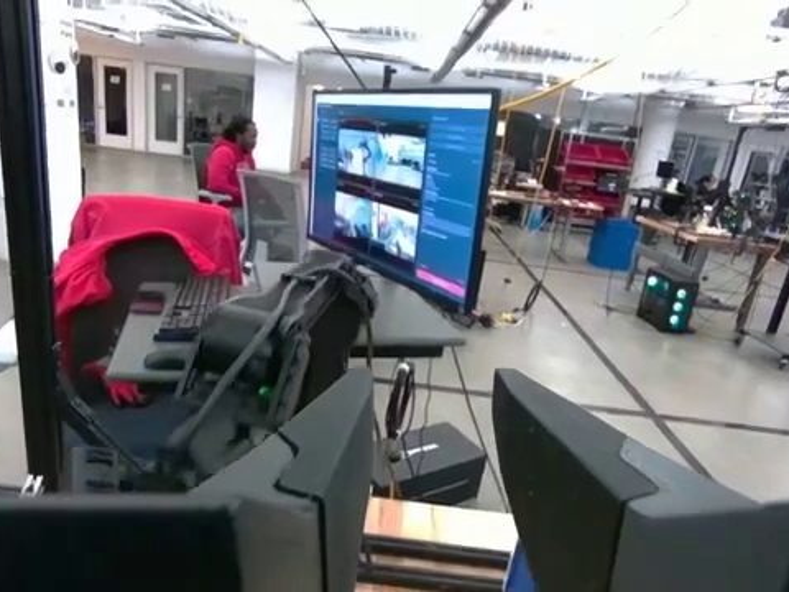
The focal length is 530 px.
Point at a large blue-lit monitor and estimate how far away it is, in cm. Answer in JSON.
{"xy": [403, 140], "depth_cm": 116.4}
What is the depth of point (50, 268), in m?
0.635
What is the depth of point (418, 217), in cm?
115.0
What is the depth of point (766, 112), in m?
5.103
